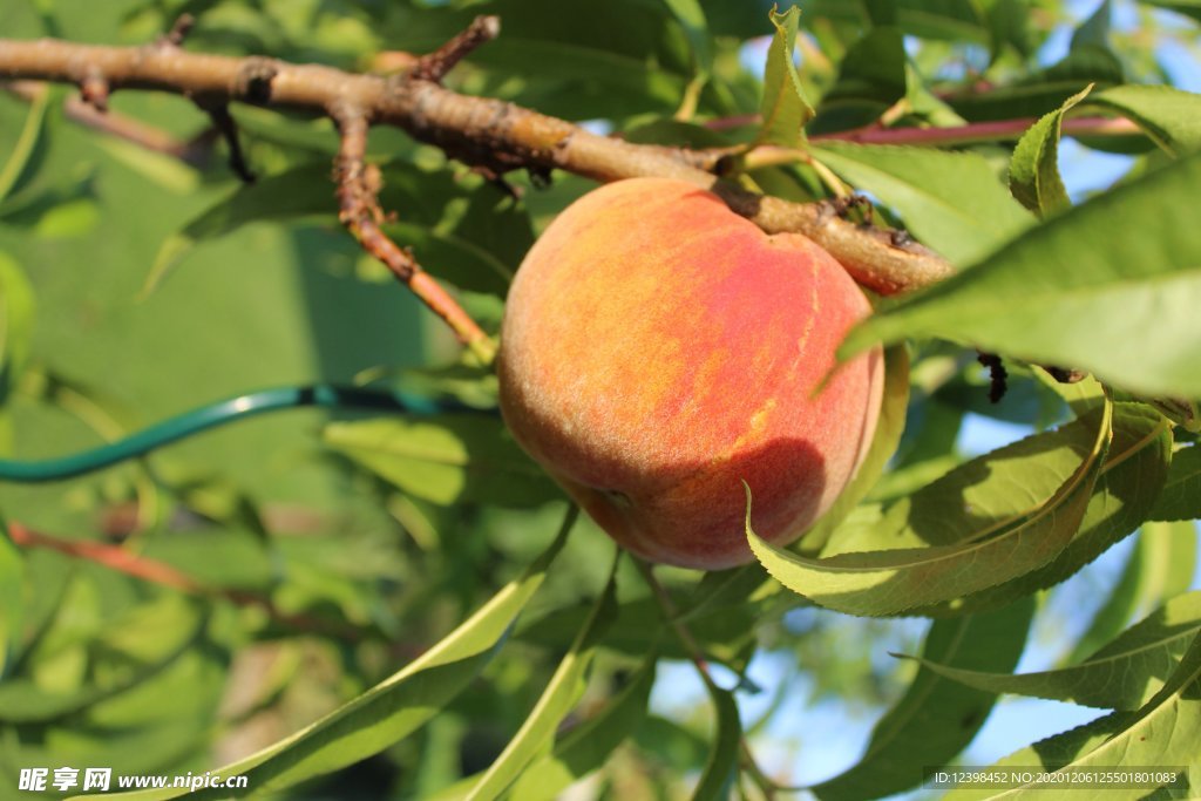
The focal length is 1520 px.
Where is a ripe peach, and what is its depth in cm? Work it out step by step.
Pixel: (687, 372)
Endpoints: (550, 224), (820, 513)
Size in the image = sqrt((820 - 550)^2 + (513 - 224)^2) = 396 px
Real size: about 7.1 cm
Depth = focal length * real size / size in the image = 1520 * 7.1 / 396 = 27.3 cm
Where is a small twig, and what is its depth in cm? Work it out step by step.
Pixel: (379, 242)
Endpoints: (331, 109), (484, 361)
Size in the image = sqrt((484 - 331)^2 + (361 - 109)^2) = 295 px
Real size: about 6.2 cm
Depth = focal length * real size / size in the image = 1520 * 6.2 / 295 = 31.9 cm
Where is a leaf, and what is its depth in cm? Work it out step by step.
Pixel: (944, 562)
Endpoints: (793, 591), (1085, 508)
Size in the image = sqrt((1085 - 793)^2 + (591 - 508)^2) = 304 px
Real size: about 5.2 cm
Depth = focal length * real size / size in the image = 1520 * 5.2 / 304 = 26.0 cm
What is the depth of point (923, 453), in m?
0.423
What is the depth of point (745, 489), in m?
0.273
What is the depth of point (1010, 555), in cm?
26.5
